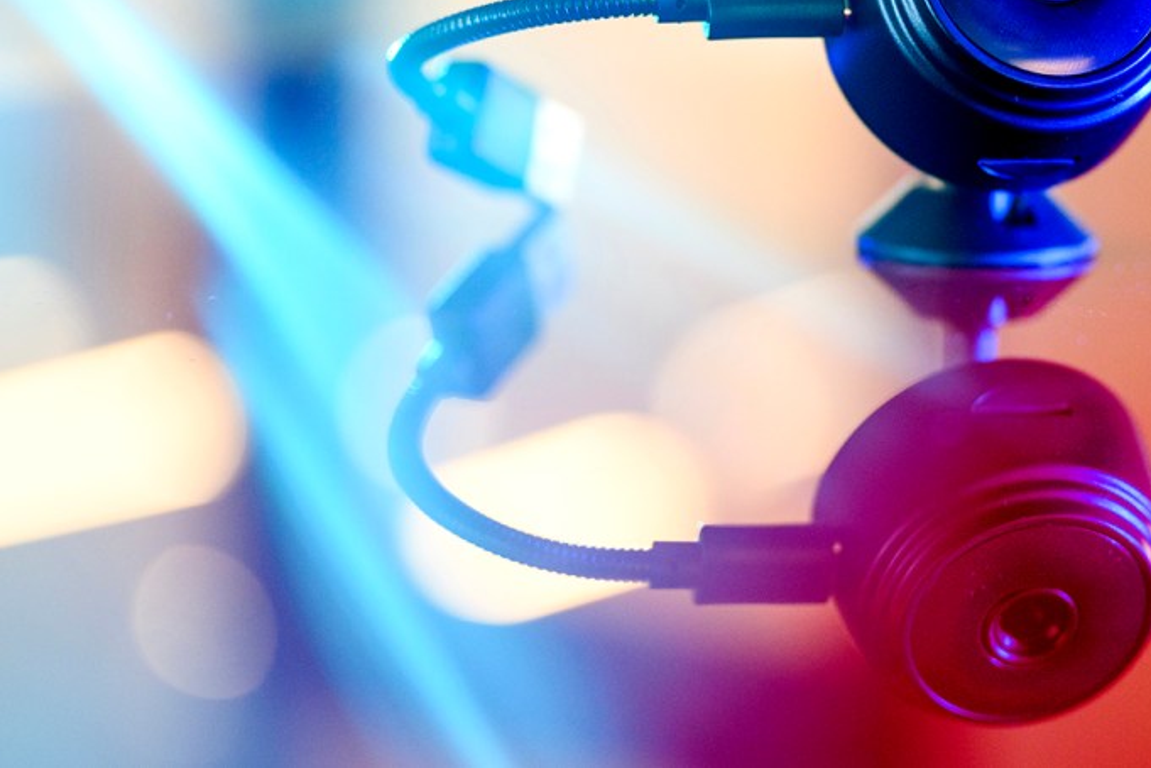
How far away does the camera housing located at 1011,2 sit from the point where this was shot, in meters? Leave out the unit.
0.24
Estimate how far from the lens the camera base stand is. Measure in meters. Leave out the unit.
0.27
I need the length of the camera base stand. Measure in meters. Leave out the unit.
0.03
